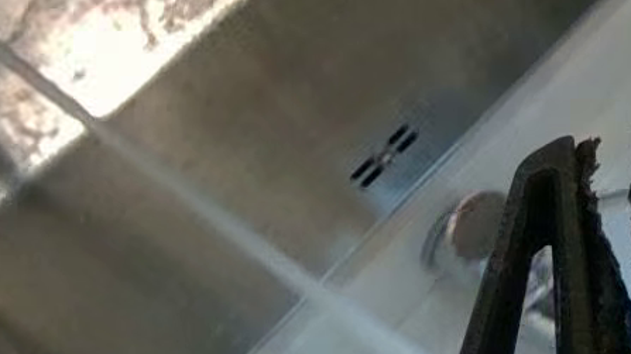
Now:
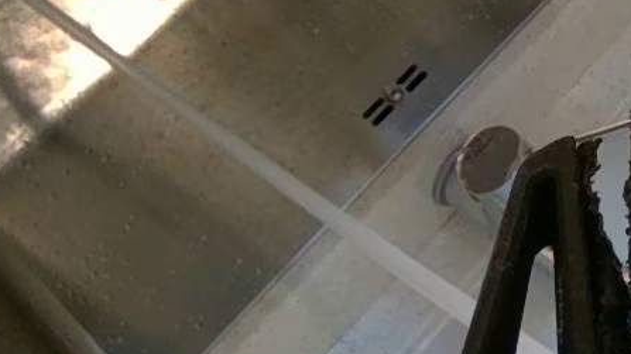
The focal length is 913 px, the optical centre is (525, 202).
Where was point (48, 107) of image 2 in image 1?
[26, 164]
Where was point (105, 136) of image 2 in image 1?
[84, 195]
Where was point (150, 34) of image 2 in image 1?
[133, 91]
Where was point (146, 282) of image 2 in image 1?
[121, 349]
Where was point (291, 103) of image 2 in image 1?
[277, 163]
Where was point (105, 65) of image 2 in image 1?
[81, 126]
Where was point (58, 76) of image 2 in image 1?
[37, 132]
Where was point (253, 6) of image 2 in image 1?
[241, 63]
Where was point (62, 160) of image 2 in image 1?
[39, 219]
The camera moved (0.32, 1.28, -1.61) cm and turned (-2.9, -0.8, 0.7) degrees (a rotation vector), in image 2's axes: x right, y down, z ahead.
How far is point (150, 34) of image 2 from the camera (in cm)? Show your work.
In image 1: (133, 91)
Lens distortion: small
With the camera's turn undone = (133, 91) rotated by (2.9, 0.8, -0.7) degrees = (144, 49)
Parallax in y = 49 - 34 = 15 px
Pixels from centre = 49 - 202 = -153 px
Depth = (focal length · move down - pixels from centre · move ahead) / parallax = (913 · 1.28 - (-153) · (-1.61)) / 15 = (1168.64 - 246.33) / 15 = 922.31 / 15 = 61.5 cm
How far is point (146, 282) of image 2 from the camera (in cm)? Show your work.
In image 1: (121, 349)
Lens distortion: small
With the camera's turn undone = (121, 349) rotated by (2.9, 0.8, -0.7) degrees = (140, 306)
Parallax in y = 306 - 282 = 24 px
Pixels from centre = 306 - 202 = 104 px
Depth = (focal length · move down - pixels from centre · move ahead) / parallax = (913 · 1.28 - 104 · (-1.61)) / 24 = (1168.64 - (-167.44)) / 24 = 1336.08 / 24 = 55.7 cm
